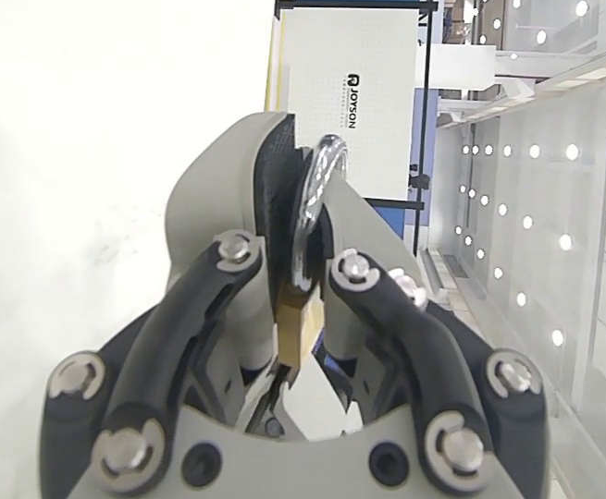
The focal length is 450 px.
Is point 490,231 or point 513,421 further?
point 490,231

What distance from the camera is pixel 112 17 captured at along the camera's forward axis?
0.287 m

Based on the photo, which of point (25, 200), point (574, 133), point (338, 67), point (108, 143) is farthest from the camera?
point (574, 133)

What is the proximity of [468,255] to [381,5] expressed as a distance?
5600mm

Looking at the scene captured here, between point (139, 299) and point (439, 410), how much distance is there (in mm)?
380

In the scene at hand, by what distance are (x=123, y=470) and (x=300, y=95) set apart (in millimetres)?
3186

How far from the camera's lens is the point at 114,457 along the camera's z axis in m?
0.071

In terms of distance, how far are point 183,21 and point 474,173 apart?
7565 mm

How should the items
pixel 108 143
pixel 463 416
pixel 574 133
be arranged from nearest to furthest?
pixel 463 416, pixel 108 143, pixel 574 133

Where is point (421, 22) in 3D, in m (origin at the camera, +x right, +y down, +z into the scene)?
(0.850, -1.599, 2.899)

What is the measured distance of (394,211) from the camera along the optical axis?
3.083 metres

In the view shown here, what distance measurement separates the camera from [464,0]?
6.063 meters

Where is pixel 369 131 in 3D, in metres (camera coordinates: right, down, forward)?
(0.466, -0.814, 3.002)

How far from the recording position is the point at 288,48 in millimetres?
2994

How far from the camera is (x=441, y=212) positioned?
7.513 meters

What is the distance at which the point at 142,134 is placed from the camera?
36.1 centimetres

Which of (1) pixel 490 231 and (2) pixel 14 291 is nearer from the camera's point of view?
(2) pixel 14 291

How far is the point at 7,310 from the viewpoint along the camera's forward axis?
0.261 m

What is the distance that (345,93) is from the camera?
9.760 feet

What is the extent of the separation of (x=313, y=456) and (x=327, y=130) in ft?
10.236

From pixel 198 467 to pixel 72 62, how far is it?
27.1 centimetres

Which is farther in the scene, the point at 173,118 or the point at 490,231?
the point at 490,231

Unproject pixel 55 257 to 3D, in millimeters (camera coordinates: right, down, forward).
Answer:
(-160, 5, 291)
